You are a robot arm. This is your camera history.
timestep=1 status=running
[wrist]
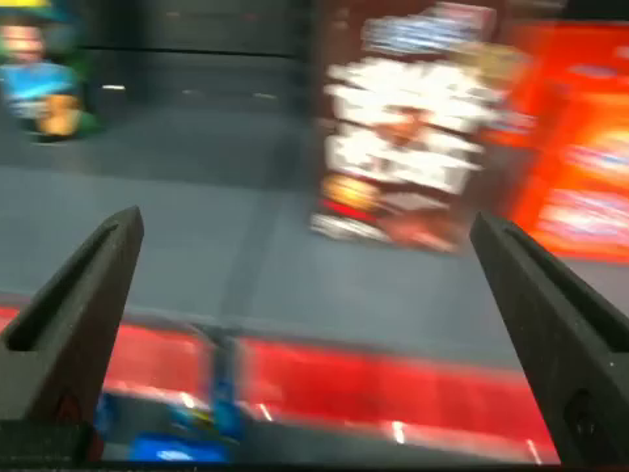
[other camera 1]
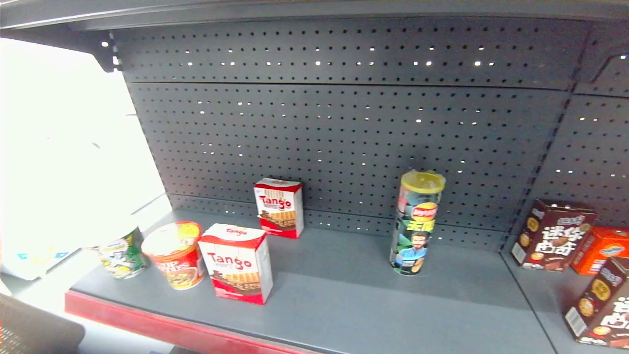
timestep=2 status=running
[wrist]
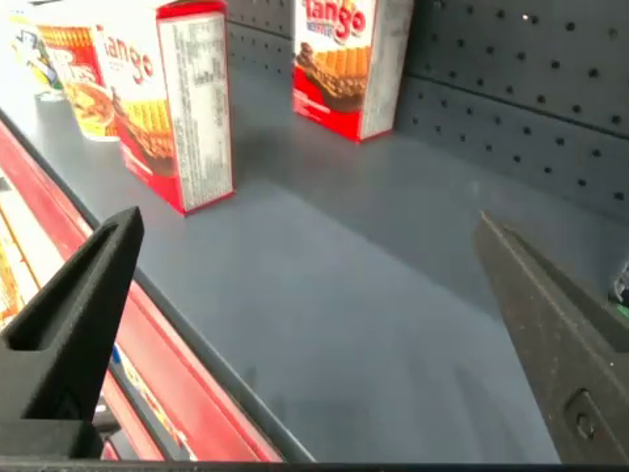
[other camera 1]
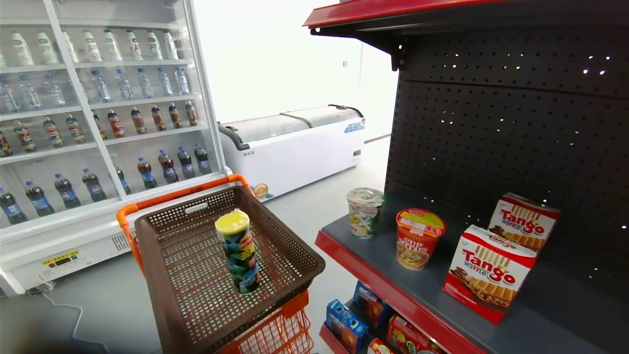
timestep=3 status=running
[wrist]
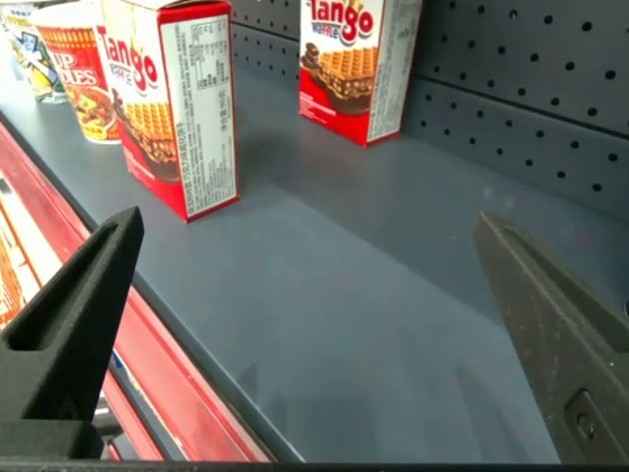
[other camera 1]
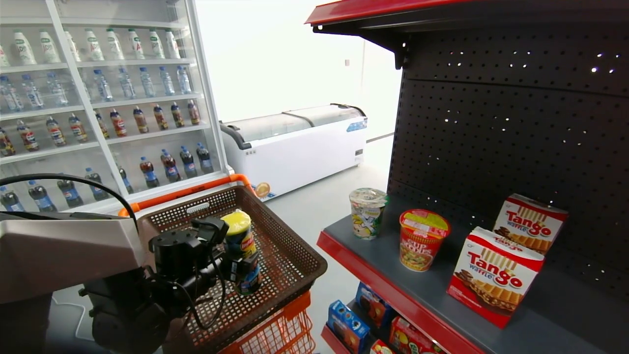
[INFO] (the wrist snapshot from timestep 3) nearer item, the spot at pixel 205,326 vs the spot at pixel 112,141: The spot at pixel 205,326.
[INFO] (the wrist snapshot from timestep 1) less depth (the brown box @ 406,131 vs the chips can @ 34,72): The brown box.
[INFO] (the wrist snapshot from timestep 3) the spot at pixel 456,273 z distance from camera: 256mm.
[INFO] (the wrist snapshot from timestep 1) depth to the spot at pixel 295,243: 271mm.
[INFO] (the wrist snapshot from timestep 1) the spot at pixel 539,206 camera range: 254mm.
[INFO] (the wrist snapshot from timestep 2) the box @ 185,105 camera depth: 242mm.
